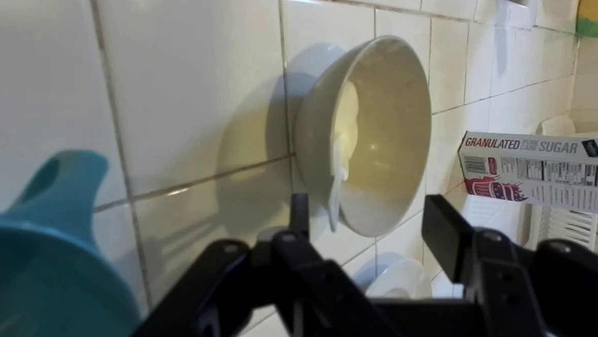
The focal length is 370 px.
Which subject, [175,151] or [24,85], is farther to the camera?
[175,151]

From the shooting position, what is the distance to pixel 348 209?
0.803 feet

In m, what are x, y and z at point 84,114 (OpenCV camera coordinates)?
(-0.092, -0.023, 0.160)

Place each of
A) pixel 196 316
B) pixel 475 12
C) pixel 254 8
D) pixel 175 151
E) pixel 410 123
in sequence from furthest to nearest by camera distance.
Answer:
pixel 475 12
pixel 410 123
pixel 254 8
pixel 175 151
pixel 196 316

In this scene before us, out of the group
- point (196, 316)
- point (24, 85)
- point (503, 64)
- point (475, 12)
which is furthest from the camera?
point (503, 64)

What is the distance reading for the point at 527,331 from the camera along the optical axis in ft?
0.242

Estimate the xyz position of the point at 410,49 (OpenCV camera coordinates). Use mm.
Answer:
(71, -76, 236)

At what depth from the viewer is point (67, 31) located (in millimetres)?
151

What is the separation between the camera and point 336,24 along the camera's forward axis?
27.4 cm

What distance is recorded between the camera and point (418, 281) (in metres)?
0.402

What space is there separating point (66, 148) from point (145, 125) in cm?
3.6

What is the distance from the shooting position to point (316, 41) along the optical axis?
260 millimetres

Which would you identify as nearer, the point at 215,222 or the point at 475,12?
the point at 215,222

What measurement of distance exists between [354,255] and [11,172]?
26.6cm

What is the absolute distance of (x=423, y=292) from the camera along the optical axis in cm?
41.7

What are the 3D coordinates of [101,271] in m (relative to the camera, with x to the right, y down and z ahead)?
(-0.060, 0.031, 0.113)

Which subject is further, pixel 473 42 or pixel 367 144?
pixel 473 42

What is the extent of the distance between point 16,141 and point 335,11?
0.695 feet

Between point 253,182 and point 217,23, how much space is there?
0.095m

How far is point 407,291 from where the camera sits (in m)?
0.393

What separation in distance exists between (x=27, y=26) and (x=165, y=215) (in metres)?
0.099

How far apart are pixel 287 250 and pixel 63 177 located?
0.220 ft

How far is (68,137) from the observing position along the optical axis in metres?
0.157
